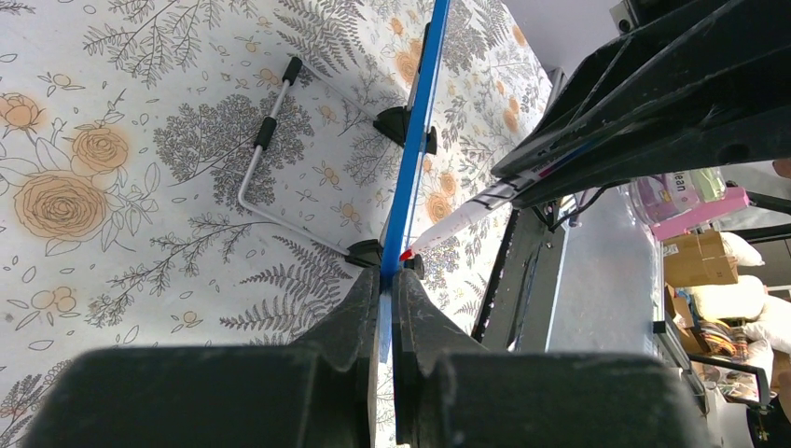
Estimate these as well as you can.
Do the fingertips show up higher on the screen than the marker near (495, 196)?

No.

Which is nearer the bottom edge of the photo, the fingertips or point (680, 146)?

The fingertips are nearer the bottom of the photo than point (680, 146).

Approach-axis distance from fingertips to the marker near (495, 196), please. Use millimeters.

39 mm.

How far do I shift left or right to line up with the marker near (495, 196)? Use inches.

Best guess: 1.7 in to the right.

